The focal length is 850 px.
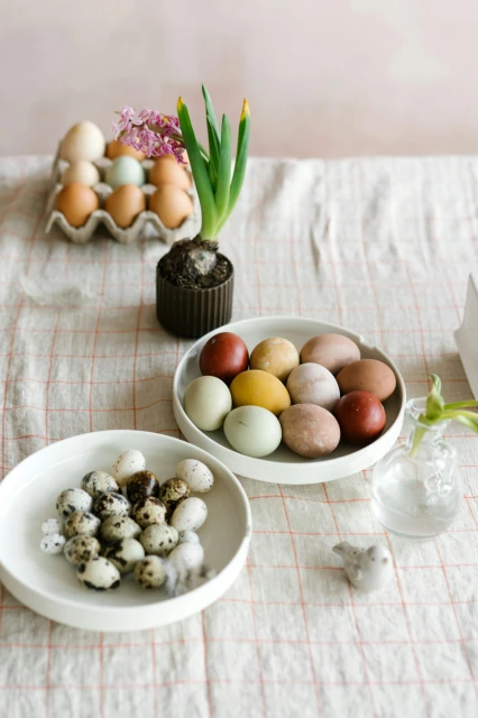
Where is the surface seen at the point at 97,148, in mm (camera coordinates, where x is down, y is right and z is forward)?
(-377, -254, 1539)

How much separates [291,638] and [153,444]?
30cm

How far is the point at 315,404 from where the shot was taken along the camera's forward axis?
1.07 m

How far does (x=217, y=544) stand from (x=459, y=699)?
29 centimetres

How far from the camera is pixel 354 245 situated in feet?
4.95

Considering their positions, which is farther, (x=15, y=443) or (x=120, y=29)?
(x=120, y=29)

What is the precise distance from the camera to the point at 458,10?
2167mm

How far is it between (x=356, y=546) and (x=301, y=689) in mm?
173

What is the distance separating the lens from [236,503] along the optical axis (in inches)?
37.6

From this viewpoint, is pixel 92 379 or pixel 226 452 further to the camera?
pixel 92 379

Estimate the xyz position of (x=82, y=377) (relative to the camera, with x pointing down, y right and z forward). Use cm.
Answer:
(3, -22, 120)

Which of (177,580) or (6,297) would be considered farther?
(6,297)

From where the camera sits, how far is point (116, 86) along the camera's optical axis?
2.21 metres

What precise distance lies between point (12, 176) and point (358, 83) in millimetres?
1039

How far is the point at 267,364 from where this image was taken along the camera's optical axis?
112 centimetres

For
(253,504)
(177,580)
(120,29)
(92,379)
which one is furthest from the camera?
(120,29)

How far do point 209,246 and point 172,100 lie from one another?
111 centimetres

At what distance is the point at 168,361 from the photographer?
1242mm

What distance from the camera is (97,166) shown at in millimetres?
1527

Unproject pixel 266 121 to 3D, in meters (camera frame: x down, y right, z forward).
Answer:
(-0.63, 0.07, 2.30)

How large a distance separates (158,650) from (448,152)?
1918 millimetres

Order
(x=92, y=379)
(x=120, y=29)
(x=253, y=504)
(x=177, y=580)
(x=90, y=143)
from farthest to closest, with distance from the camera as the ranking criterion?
(x=120, y=29)
(x=90, y=143)
(x=92, y=379)
(x=253, y=504)
(x=177, y=580)

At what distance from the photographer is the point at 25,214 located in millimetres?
1535
